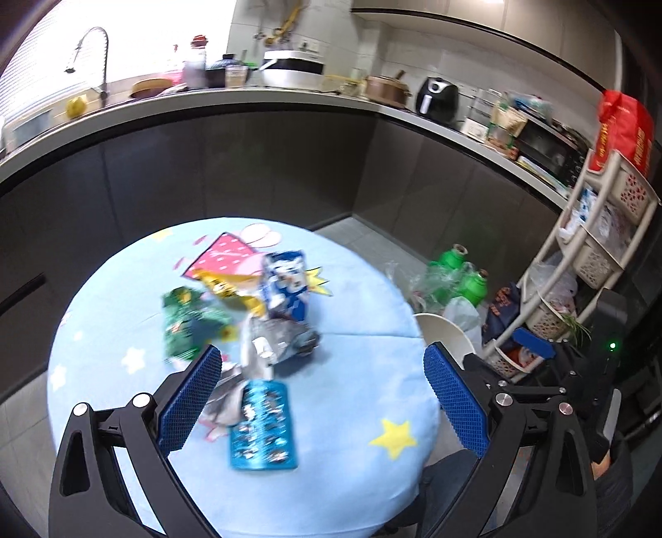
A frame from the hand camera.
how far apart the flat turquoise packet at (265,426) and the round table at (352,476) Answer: Close to 10.2 cm.
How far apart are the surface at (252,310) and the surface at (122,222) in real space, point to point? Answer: Roughly 67.8 cm in a straight line.
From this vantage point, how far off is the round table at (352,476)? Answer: It's about 19.7 cm away.
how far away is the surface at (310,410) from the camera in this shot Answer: That's 24.8 cm.
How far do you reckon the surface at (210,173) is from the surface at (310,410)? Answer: I get 83.8 cm.
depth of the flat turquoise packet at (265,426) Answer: I'd estimate 21.5 cm.
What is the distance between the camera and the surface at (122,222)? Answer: About 61.3 cm from the camera.
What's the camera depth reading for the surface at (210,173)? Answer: Estimated at 78.3 cm.
